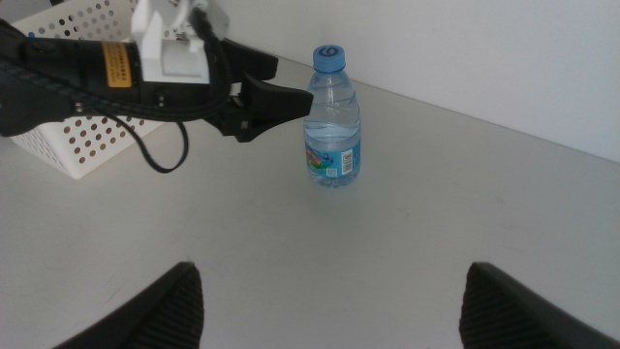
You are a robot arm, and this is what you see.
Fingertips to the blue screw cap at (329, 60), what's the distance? approx. 34 centimeters
